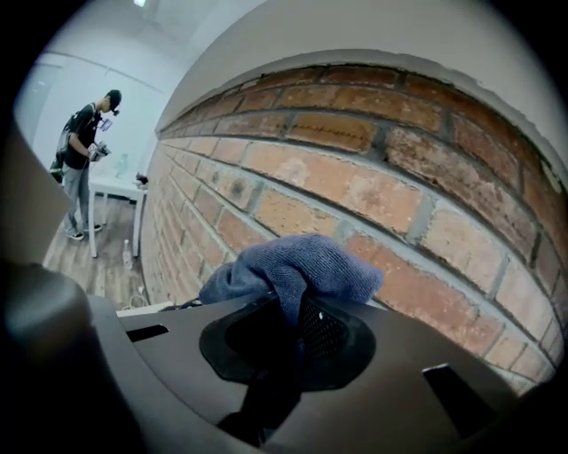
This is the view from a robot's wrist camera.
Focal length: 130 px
- Work out how far the dusty-blue cloth seen at (293,267) is from the camera's viewpoint. No need to be exact.
- ~9 centimeters.
- Work out how far pixel (366,163) is from the camera's viewpoint. No need to be exact.
- ~11 centimeters.
- Work out how far pixel (210,190) is from the camera's viewpoint. No need to be exact.
- ~24 centimeters.
- Work out how far pixel (284,264) is from the camera's viewpoint. No need to be exact.
- ~9 centimeters.
- Work out how far pixel (367,243) is from the camera's viewpoint. No need to be exact.
- ~11 centimeters.
